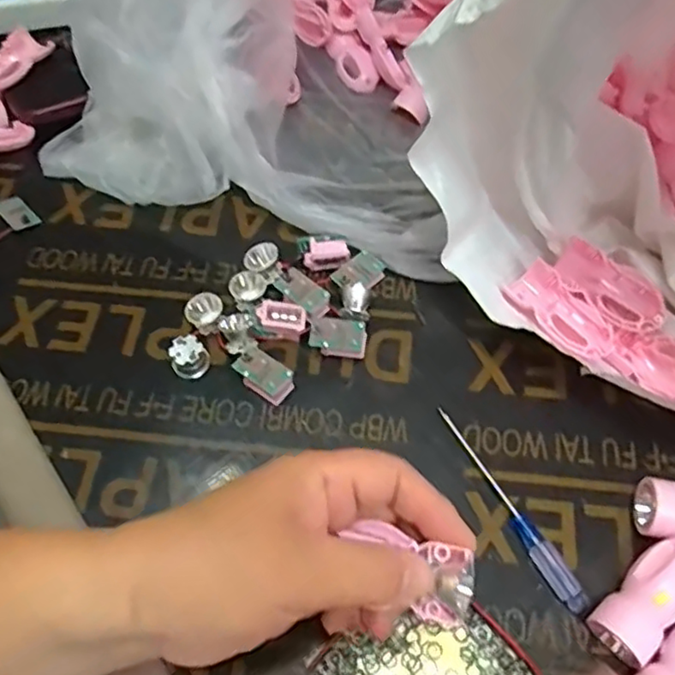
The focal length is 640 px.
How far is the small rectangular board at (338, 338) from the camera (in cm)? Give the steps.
Edges: (309, 334), (366, 340)
Actual size across the view ≈ 3.6 cm
Apparent size = √((366 − 309)² + (340 − 334)²) = 57 px
Depth = focal length × actual size / apparent size = 640 × 3.6 / 57 = 40.4 cm
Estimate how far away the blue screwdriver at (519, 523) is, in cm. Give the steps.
Edges: (441, 407), (583, 615)
Actual size across the view ≈ 13.8 cm
Apparent size = √((583 − 441)² + (615 − 407)²) = 252 px
Depth = focal length × actual size / apparent size = 640 × 13.8 / 252 = 35.0 cm
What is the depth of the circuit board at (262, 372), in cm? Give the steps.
Edges: (238, 356), (290, 391)
Actual size across the view ≈ 3.7 cm
Apparent size = √((290 − 238)² + (391 − 356)²) = 63 px
Depth = focal length × actual size / apparent size = 640 × 3.7 / 63 = 37.6 cm
